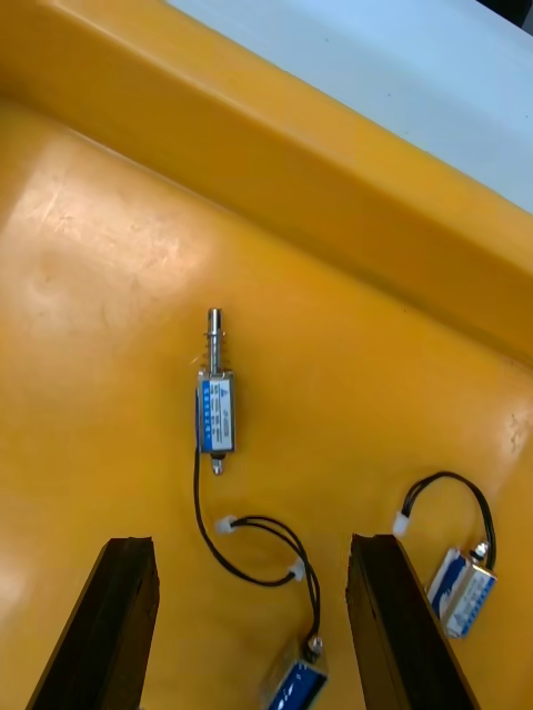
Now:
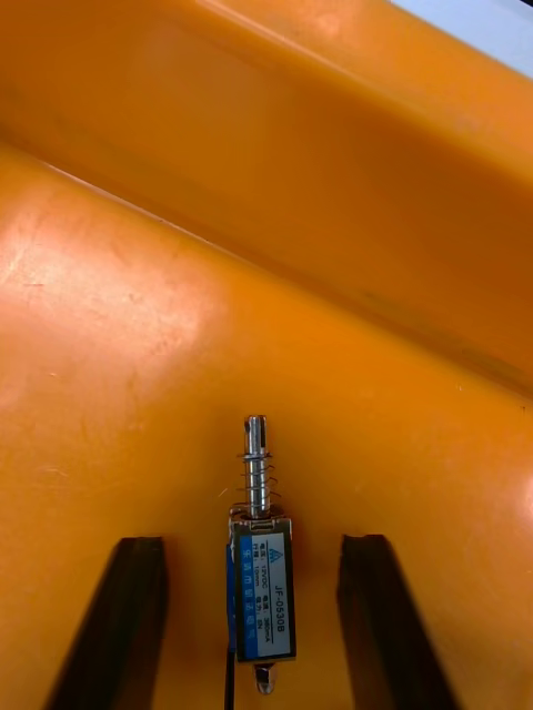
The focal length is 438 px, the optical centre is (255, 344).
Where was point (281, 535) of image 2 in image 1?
[227, 381]
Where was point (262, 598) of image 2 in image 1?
[215, 417]
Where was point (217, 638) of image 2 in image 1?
[189, 446]
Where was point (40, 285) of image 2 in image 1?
[70, 218]
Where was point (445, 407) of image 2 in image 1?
[348, 309]
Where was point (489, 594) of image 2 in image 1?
[368, 430]
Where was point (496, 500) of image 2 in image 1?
[379, 372]
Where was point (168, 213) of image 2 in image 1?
[157, 168]
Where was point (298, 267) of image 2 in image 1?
[246, 209]
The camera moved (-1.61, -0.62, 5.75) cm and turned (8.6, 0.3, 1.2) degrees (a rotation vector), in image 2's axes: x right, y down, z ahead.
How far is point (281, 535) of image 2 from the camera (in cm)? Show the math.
In image 1: (227, 381)
Lens distortion: small
Corrected for the turn = (227, 381) rotated by (-8.6, -0.3, -1.2) degrees = (225, 449)
Shift in y = 449 - 535 = -86 px
Pixels from centre = 449 - 344 = 105 px
Depth = (focal length × move down - pixels from centre × move ahead) / shift = (438 × (-0.62) - 105 × 5.75) / (-86) = (-271.56 - 603.75) / (-86) = -875.31 / (-86) = 10.2 cm
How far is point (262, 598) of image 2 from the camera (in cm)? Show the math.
In image 1: (215, 417)
Lens distortion: small
Corrected for the turn = (215, 417) rotated by (-8.6, -0.3, -1.2) degrees = (213, 488)
Shift in y = 488 - 598 = -110 px
Pixels from centre = 488 - 344 = 144 px
Depth = (focal length × move down - pixels from centre × move ahead) / shift = (438 × (-0.62) - 144 × 5.75) / (-110) = (-271.56 - 828) / (-110) = -1099.56 / (-110) = 10.0 cm
